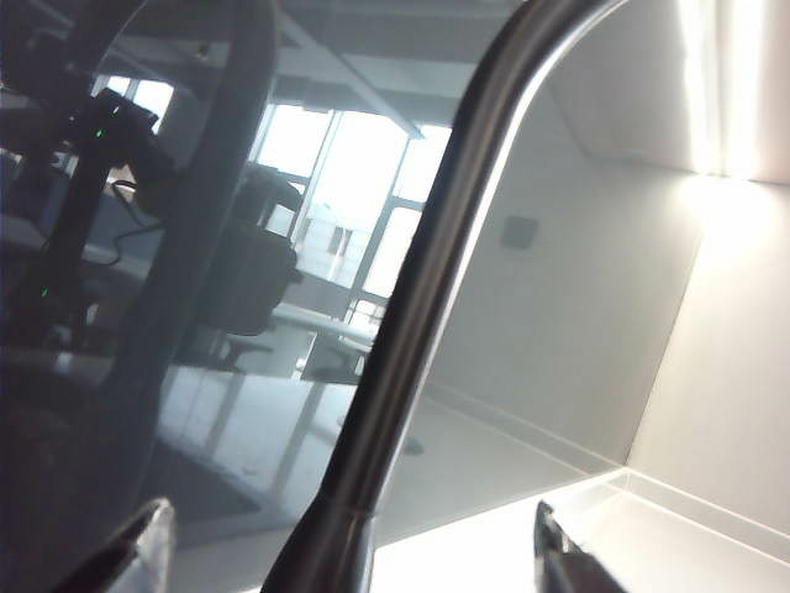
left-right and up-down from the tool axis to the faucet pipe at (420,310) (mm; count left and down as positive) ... (-14, 23)
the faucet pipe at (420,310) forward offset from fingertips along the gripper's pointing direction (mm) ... 111
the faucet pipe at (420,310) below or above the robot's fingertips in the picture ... above
